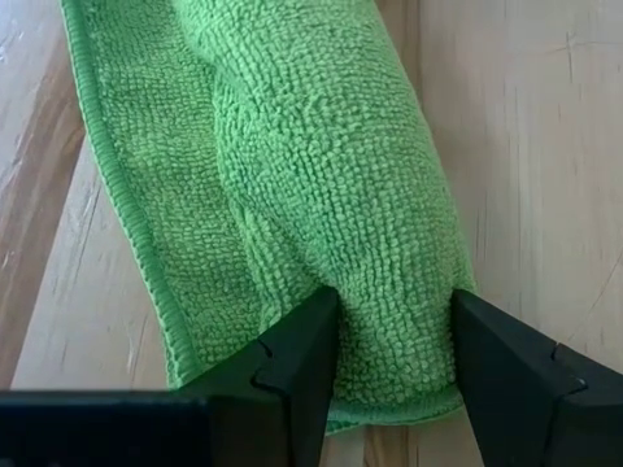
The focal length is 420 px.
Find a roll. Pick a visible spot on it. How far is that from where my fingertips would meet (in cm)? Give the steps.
Where the fingertips would meet: pixel (400, 311), depth ~ 11.0 cm
Roll: pixel (334, 195), depth ~ 10.3 cm
Ahead = object depth - fingertip depth = 10.3 - 11.0 = -0.7 cm
Right of the fingertips ~ -1.7 cm
Down from the fingertips ~ -2.9 cm
Distance = sqrt(ahead**2 + right**2 + down**2) = sqrt((-0.7)**2 + (-1.7)**2 + (-2.9)**2) = 3.4 cm
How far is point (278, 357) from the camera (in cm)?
6.9
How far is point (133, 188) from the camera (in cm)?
12.4
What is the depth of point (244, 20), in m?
0.111
